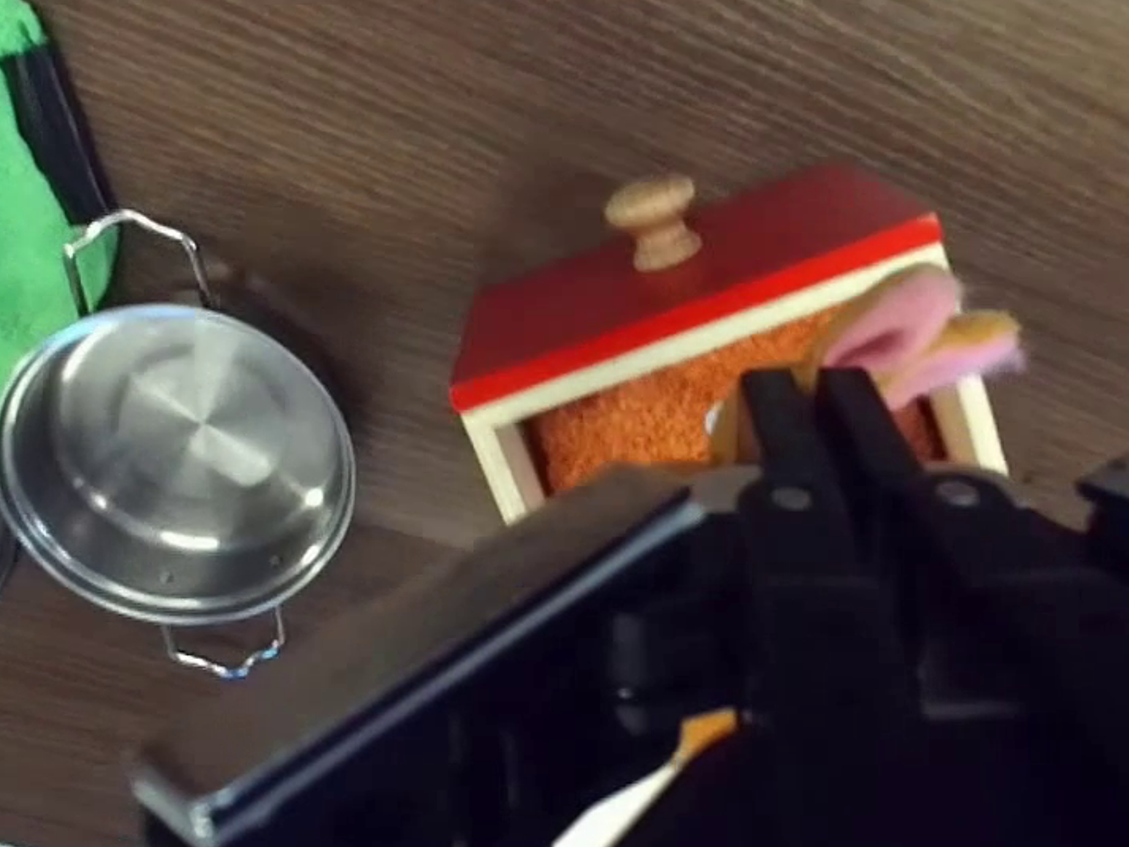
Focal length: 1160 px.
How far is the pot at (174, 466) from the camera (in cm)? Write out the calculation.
True span ~ 9.4 cm
Edge pixels: (76, 591), (255, 326)
Span in pixels = sqrt((255 - 76)**2 + (591 - 326)**2) = 320 px
Distance from the camera = focal length * true span / span in pixels = 1160 * 9.4 / 320 = 34.1 cm
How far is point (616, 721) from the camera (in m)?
0.119
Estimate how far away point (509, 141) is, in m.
0.333
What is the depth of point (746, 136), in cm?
33.6
